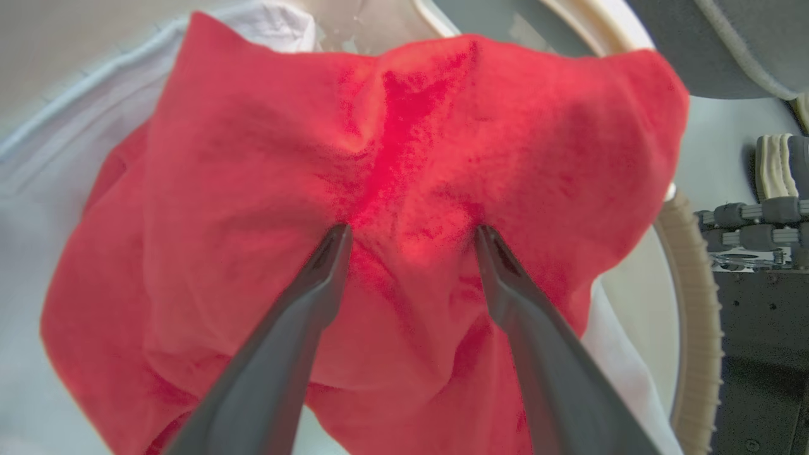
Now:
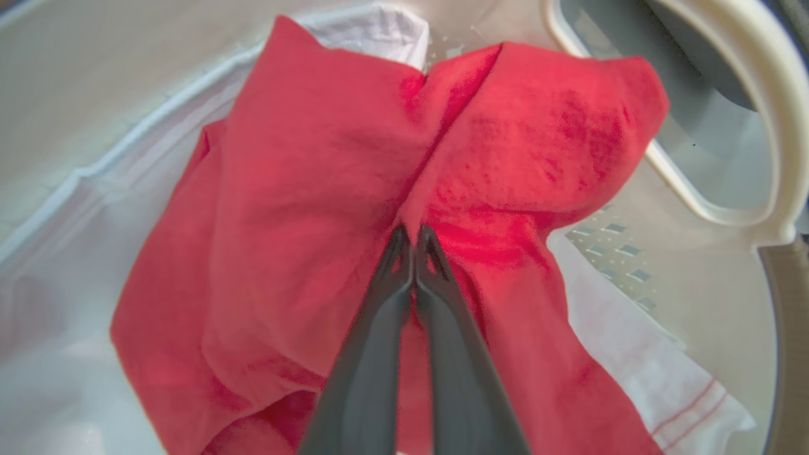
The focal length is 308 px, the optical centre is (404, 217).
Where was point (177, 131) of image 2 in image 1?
[63, 134]
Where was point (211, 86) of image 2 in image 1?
[94, 88]
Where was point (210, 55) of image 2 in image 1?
[88, 58]
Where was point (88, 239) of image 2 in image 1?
out of view
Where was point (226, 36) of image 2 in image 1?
[103, 38]
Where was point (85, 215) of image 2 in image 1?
out of view
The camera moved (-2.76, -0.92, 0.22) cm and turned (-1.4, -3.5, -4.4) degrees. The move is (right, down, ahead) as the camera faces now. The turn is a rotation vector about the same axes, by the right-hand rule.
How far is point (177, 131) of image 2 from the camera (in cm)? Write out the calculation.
Match in image 1: (63, 134)
Lens distortion: too large to triangulate
Depth ≈ 9.1 cm
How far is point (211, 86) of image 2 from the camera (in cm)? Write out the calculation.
Match in image 1: (94, 88)
Lens distortion: too large to triangulate
Depth ≈ 9.0 cm
